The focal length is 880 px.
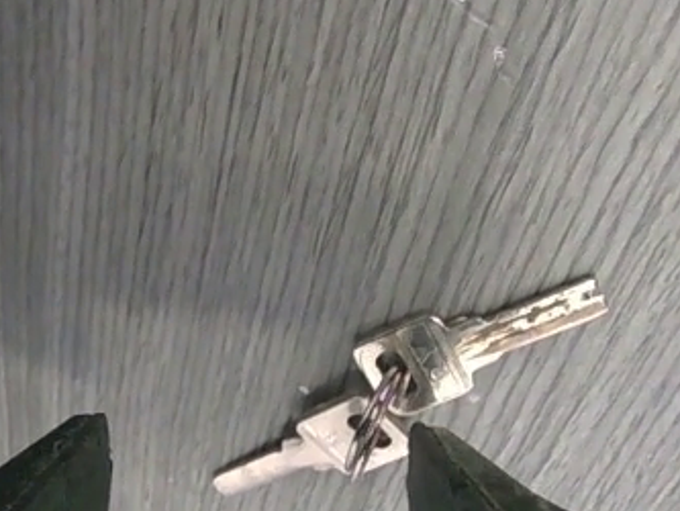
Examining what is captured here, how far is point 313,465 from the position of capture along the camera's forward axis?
0.17m

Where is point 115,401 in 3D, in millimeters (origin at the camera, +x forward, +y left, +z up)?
(158, 41, -27)

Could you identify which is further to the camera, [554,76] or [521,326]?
[521,326]

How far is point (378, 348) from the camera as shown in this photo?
148mm

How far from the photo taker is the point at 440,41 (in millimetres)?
119

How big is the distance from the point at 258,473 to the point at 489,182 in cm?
7.4

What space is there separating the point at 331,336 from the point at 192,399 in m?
0.03

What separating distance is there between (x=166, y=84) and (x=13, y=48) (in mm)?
21

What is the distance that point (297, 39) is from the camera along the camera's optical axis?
0.12 metres

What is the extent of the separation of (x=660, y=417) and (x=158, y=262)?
0.09 m

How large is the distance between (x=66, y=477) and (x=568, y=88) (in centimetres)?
8.5

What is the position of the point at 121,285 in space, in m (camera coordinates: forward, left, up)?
(0.142, 0.036, -0.005)

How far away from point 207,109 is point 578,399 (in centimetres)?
8.4

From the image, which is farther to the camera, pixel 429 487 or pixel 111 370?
pixel 111 370

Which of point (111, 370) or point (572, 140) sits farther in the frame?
point (111, 370)

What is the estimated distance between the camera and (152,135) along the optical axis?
0.13 m

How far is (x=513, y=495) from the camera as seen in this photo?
10.6cm

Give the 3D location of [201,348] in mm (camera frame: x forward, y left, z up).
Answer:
(150, 24, -16)

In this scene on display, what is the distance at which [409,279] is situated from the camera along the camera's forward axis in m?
0.14

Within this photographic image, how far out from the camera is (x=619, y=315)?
5.79 inches

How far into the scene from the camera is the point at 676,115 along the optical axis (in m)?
0.13
